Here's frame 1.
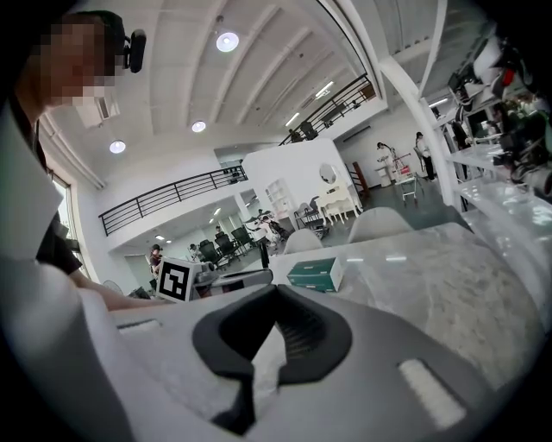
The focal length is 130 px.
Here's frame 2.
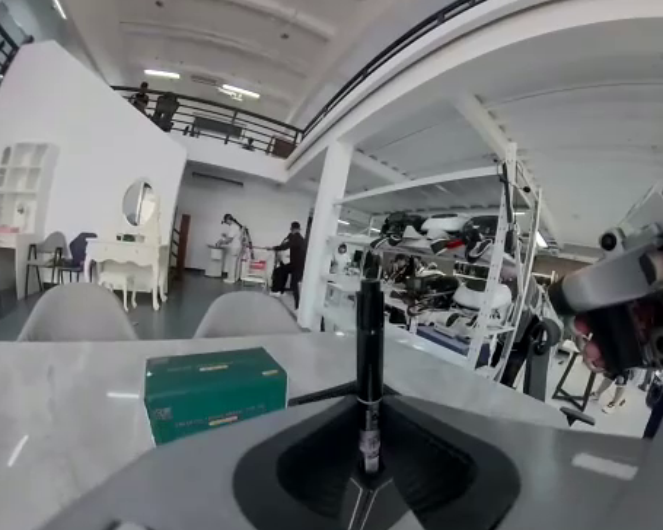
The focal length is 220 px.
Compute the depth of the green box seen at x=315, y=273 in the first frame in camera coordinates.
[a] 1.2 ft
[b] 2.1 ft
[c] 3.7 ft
a
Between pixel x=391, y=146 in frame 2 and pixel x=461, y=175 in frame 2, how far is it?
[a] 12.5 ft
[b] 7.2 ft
b
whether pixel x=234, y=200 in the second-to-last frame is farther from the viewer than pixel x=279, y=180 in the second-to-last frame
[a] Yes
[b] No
a
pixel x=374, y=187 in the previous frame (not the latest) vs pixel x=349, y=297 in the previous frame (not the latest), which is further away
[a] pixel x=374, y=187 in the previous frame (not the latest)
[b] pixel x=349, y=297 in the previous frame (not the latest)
a
